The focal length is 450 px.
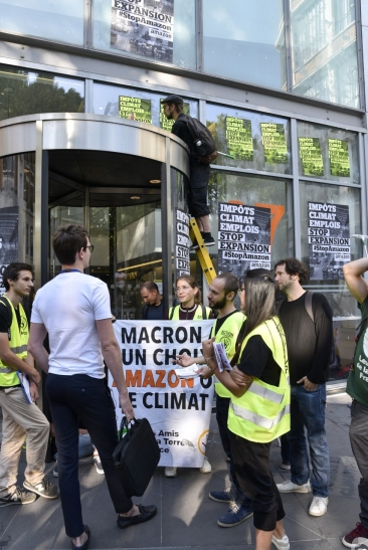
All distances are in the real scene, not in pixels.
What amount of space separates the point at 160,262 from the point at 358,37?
5.92 metres

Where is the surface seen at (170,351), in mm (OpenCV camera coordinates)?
(-126, 706, 4149)

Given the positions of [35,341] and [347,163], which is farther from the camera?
[347,163]

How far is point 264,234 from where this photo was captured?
742 centimetres

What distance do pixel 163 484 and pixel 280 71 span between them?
6.75m

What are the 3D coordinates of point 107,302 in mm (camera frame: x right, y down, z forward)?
(-474, 168, 2770)

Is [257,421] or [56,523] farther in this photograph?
[56,523]

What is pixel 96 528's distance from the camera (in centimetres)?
313

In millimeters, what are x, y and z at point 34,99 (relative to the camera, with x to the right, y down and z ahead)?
(-2026, -2385, 6145)

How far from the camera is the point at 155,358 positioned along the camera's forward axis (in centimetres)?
415

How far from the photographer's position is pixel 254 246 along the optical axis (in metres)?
7.29

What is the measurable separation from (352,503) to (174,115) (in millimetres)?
4354

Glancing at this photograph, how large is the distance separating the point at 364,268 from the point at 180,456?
2.30 meters

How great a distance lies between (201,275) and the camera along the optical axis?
263 inches

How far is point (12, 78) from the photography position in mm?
6048

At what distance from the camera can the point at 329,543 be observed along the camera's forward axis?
9.82 feet

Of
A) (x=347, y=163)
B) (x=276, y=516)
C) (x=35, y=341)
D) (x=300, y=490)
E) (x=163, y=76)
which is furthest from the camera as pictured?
(x=347, y=163)

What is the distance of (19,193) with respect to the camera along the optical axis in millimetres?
4557

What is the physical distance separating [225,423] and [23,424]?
1.61 metres

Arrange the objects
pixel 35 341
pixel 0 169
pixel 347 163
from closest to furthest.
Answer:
1. pixel 35 341
2. pixel 0 169
3. pixel 347 163

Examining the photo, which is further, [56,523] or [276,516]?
[56,523]

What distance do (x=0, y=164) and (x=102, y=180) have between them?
1.54m

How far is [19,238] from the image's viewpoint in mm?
4540
